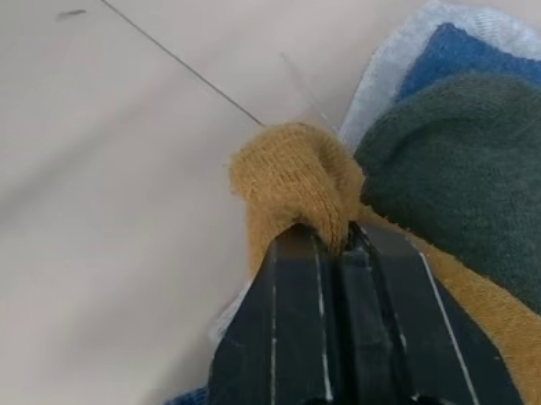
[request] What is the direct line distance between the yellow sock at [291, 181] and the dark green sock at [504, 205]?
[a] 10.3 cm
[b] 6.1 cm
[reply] b
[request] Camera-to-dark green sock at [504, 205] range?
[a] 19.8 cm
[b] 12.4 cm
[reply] b
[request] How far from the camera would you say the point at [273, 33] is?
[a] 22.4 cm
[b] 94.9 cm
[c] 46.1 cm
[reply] a
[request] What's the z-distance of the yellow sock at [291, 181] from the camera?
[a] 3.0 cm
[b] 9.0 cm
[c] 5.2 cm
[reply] b
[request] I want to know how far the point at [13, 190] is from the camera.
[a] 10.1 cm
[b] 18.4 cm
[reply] b
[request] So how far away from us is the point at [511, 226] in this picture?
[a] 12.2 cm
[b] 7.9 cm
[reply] a
